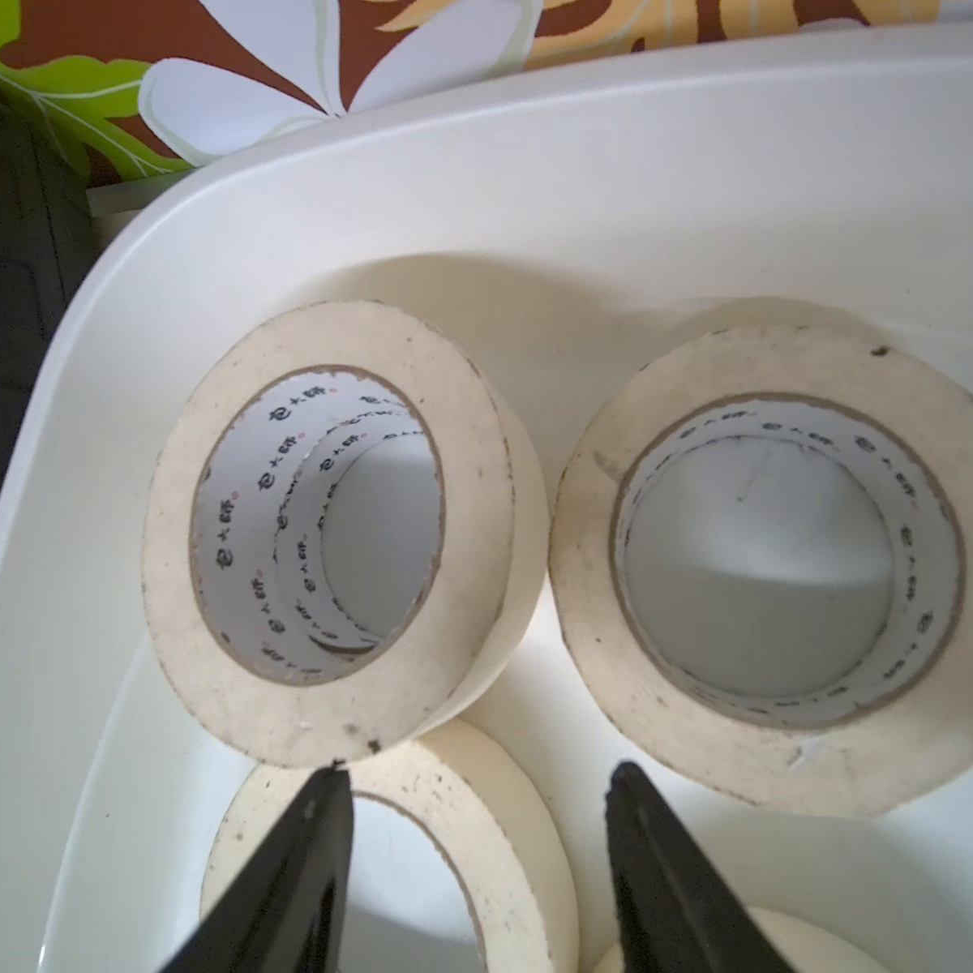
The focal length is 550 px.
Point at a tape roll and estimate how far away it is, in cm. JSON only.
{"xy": [337, 640], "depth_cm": 18.7}
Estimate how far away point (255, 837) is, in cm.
17.5
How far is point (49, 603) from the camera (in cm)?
17.1
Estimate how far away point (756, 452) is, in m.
0.178
